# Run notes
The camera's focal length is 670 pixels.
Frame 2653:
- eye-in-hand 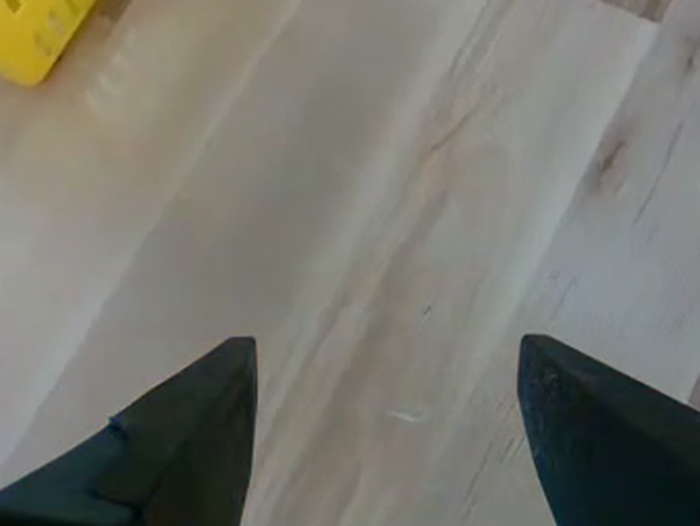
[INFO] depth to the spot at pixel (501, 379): 16.0 centimetres
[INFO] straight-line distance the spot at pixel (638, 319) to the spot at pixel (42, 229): 15.3 centimetres
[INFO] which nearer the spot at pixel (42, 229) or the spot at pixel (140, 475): the spot at pixel (140, 475)
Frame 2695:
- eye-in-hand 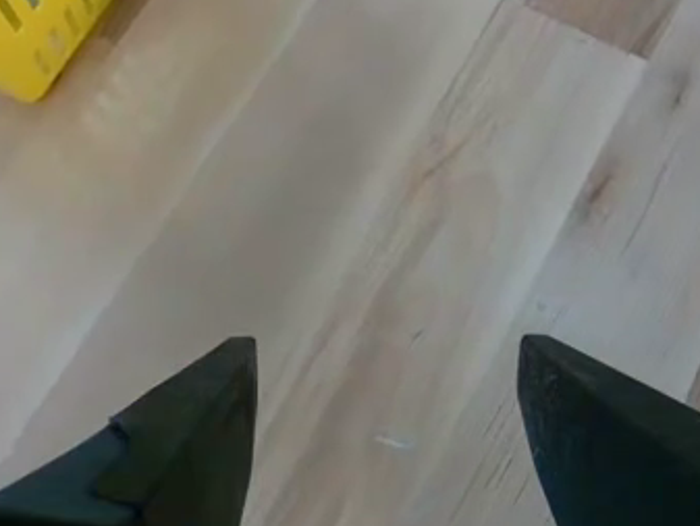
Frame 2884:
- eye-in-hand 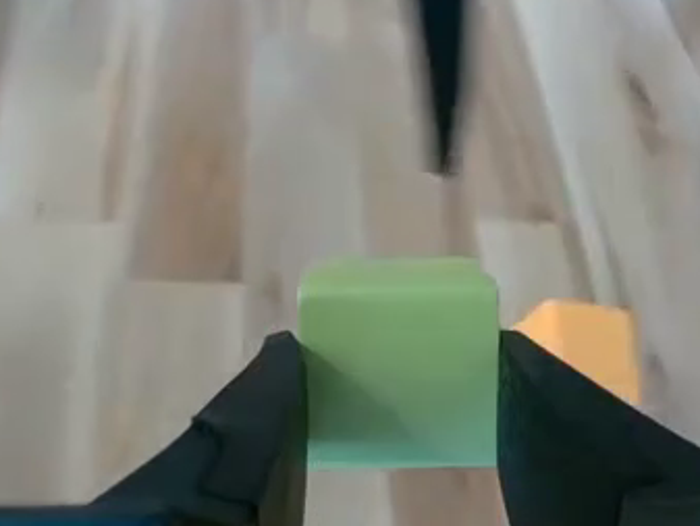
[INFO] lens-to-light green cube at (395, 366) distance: 9.8 centimetres
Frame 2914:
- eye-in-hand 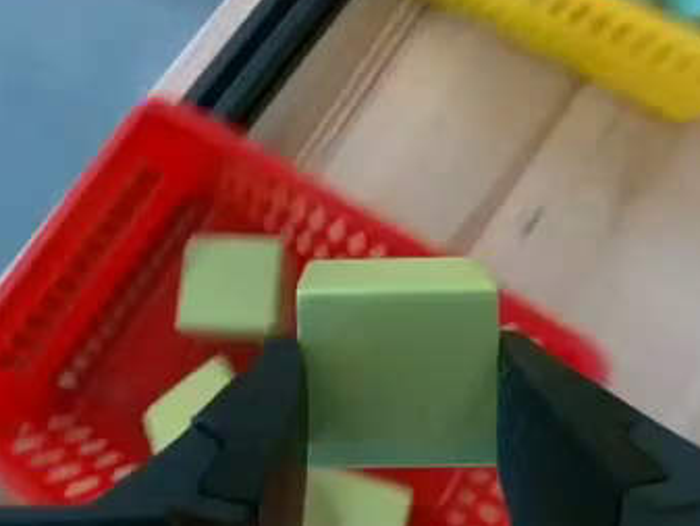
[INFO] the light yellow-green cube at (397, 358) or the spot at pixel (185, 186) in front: the light yellow-green cube at (397, 358)
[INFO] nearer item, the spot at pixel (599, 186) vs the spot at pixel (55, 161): the spot at pixel (599, 186)
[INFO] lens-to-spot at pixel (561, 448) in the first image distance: 9.1 centimetres
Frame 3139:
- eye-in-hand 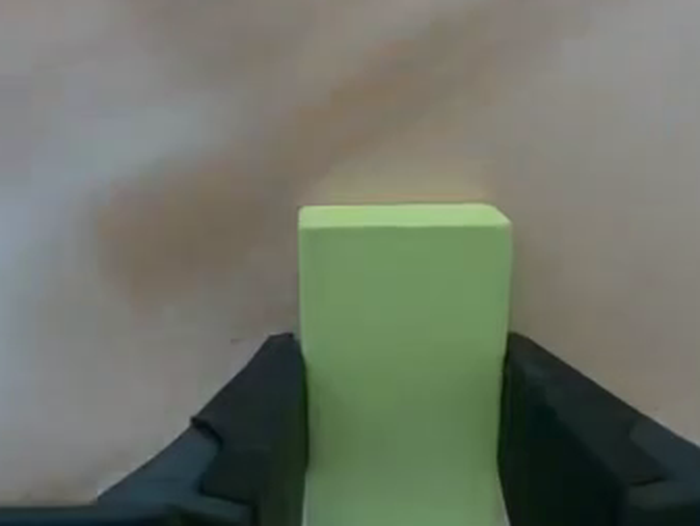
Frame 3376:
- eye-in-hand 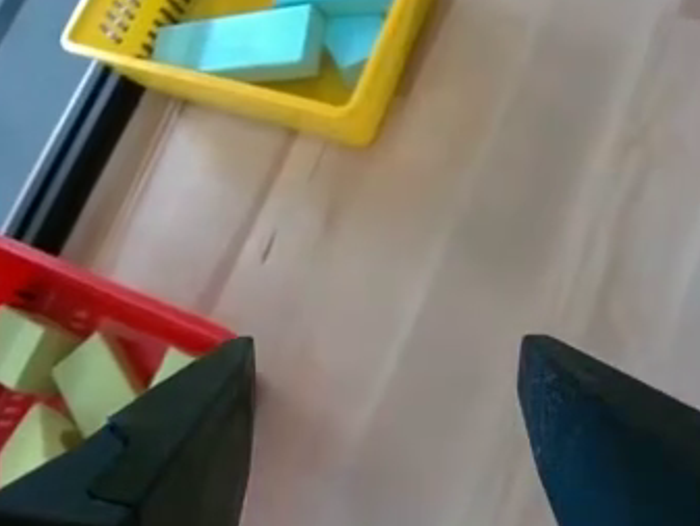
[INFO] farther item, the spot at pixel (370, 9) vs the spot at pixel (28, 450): the spot at pixel (370, 9)
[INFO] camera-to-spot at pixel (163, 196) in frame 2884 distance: 23.7 centimetres
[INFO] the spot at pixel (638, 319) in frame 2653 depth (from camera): 16.2 centimetres
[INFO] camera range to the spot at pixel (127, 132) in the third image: 24.7 centimetres
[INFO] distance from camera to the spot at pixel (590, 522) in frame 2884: 6.9 centimetres
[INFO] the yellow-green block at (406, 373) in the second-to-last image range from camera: 9.5 centimetres
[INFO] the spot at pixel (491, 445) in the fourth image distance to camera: 9.9 centimetres
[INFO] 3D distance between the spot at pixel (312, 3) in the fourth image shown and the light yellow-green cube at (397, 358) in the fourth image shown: 18.9 centimetres
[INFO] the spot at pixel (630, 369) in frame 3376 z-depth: 24.9 centimetres
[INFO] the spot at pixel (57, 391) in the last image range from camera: 30.6 centimetres
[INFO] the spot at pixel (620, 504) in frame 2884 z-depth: 6.3 centimetres
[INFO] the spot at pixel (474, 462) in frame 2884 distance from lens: 10.1 centimetres
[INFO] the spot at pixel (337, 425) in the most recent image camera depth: 27.4 centimetres
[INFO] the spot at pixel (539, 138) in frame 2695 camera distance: 18.0 centimetres
